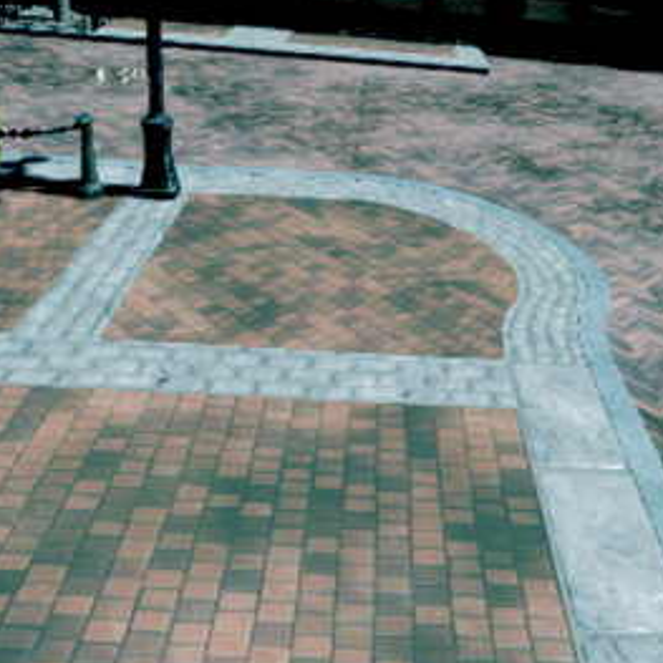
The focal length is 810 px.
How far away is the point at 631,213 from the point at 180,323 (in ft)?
19.3

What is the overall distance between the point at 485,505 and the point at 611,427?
1269mm

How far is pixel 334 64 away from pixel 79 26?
5.36 m

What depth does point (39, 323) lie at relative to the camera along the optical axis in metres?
6.59

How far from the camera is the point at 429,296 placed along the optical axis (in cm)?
724

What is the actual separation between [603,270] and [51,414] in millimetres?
5365

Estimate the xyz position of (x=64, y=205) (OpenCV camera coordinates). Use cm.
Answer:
(-271, -137, 867)

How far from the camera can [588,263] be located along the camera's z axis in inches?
320

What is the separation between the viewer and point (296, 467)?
524 cm

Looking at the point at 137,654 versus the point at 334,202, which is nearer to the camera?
the point at 137,654

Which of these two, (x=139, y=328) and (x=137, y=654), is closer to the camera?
(x=137, y=654)

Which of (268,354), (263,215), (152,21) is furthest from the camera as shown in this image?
(263,215)

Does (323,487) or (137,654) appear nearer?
(137,654)

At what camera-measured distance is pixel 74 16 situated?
697 inches

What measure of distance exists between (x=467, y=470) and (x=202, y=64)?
12.1m

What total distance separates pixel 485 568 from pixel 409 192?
5.96 meters

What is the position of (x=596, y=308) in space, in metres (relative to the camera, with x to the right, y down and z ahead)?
(2.43, -0.23, 7.14)

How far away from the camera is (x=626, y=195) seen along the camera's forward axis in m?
10.1

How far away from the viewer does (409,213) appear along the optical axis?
362 inches

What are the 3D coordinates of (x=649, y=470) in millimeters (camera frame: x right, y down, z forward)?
(2091, 885, 5203)

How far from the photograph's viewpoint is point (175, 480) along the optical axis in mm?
5134

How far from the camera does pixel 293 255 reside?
7.82 meters

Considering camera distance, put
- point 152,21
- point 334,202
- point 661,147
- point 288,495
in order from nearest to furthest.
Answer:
point 288,495 < point 152,21 < point 334,202 < point 661,147
